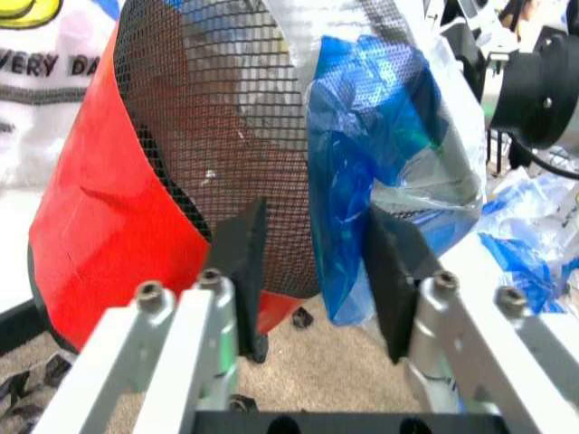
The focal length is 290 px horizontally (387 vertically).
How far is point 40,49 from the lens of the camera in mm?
313

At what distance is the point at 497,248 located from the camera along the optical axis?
1.589 ft

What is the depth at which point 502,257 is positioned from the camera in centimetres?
48.0

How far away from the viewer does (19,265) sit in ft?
1.31

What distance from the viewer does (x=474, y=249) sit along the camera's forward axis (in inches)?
19.26

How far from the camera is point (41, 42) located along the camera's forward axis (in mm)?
310
